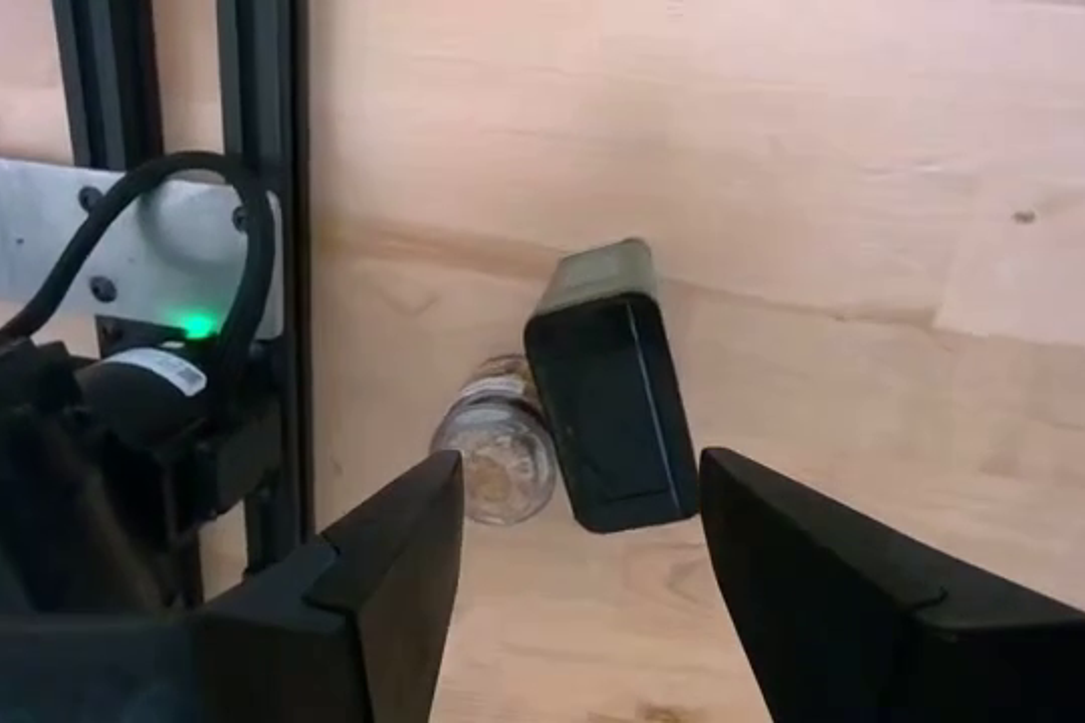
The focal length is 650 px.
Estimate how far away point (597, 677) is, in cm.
27.9
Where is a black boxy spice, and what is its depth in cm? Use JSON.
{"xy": [611, 386], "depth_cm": 14.8}
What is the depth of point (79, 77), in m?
0.209
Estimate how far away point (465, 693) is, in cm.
29.6
